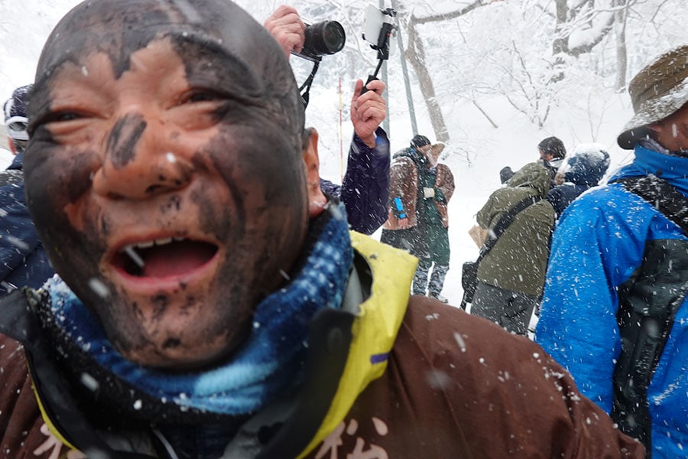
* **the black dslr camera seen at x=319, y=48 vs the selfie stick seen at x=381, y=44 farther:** the selfie stick
